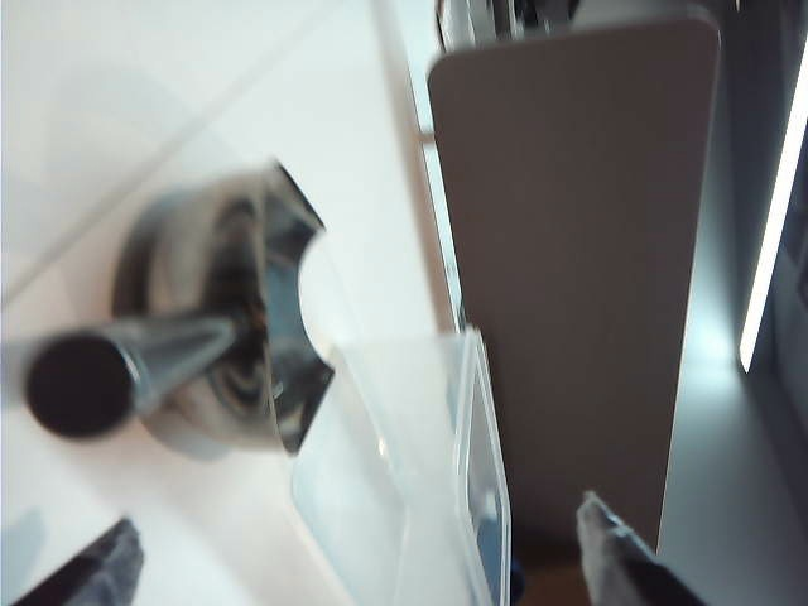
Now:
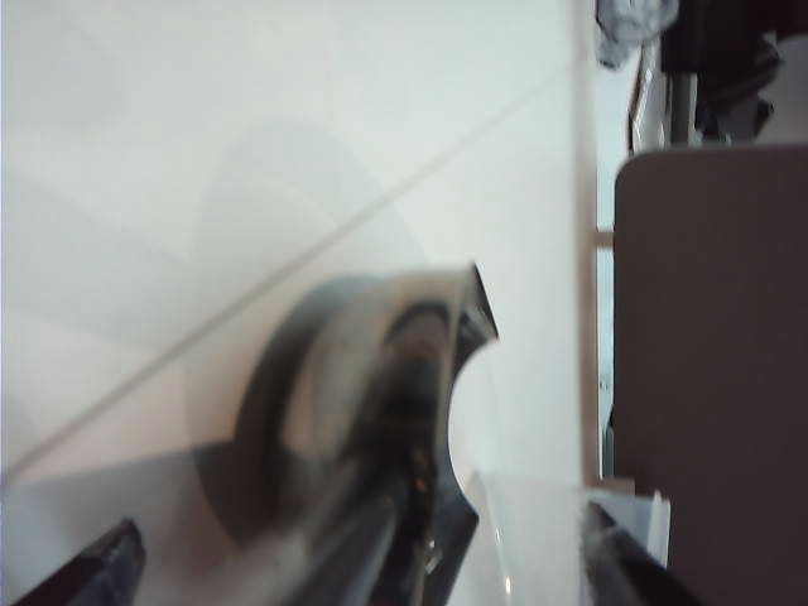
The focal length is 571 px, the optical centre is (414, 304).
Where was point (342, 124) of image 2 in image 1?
[147, 60]
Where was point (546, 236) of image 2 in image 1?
[366, 140]
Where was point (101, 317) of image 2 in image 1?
out of view
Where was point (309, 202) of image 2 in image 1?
[132, 130]
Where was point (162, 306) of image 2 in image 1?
[31, 222]
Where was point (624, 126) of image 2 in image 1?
[433, 26]
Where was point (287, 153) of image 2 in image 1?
[103, 91]
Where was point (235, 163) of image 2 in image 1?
[62, 105]
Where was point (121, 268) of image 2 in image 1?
out of view
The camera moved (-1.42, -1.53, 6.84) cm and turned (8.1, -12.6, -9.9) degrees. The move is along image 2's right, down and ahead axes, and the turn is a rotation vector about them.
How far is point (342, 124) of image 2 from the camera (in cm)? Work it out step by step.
In image 1: (147, 60)
Lens distortion: small
Without the rotation = (147, 60) rotated by (-8.1, 12.6, 9.9) degrees = (330, 136)
Parallax in x = 330 - 342 = -12 px
Pixels from centre = 330 - 414 = -84 px
Depth = (focal length * move right - pixels from centre * move ahead) / parallax = (571 * (-1.42) - (-84) * 6.84) / (-12) = (-810.82 - (-574.56)) / (-12) = -236.26 / (-12) = 19.7 cm
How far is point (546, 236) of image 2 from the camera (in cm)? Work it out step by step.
In image 1: (366, 140)
Lens distortion: small
Without the rotation = (366, 140) rotated by (-8.1, 12.6, 9.9) degrees = (513, 228)
Parallax in x = 513 - 546 = -33 px
Pixels from centre = 513 - 414 = 99 px
Depth = (focal length * move right - pixels from centre * move ahead) / parallax = (571 * (-1.42) - 99 * 6.84) / (-33) = (-810.82 - 677.16) / (-33) = -1487.98 / (-33) = 45.1 cm
